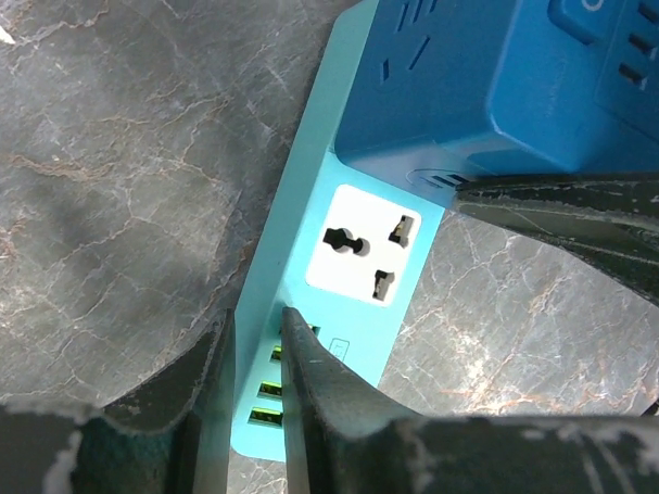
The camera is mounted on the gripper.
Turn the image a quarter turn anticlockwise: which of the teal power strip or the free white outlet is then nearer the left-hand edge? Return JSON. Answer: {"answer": "the free white outlet"}
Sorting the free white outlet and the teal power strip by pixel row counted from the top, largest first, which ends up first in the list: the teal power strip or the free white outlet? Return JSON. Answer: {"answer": "the teal power strip"}
